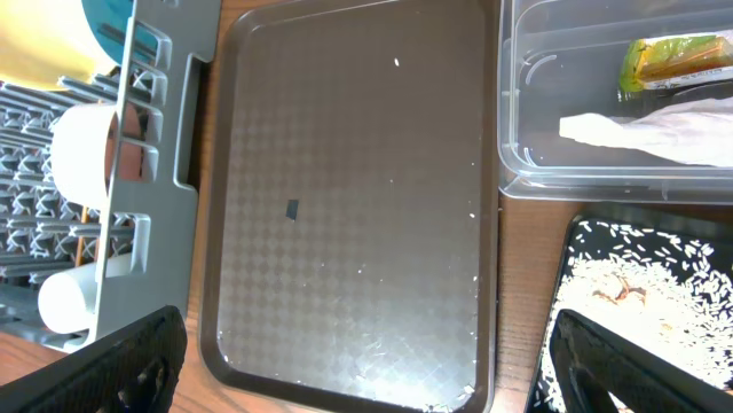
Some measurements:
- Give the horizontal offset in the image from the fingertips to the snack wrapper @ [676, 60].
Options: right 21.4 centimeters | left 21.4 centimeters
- right 21.4 centimeters
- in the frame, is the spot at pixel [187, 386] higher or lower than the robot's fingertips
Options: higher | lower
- lower
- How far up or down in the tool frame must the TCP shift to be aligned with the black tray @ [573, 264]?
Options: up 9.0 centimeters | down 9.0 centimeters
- down 9.0 centimeters
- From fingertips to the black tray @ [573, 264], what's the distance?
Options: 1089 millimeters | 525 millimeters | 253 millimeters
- 253 millimeters
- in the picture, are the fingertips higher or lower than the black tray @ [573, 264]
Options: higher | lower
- lower
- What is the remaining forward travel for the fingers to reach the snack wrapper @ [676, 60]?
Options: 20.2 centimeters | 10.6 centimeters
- 20.2 centimeters
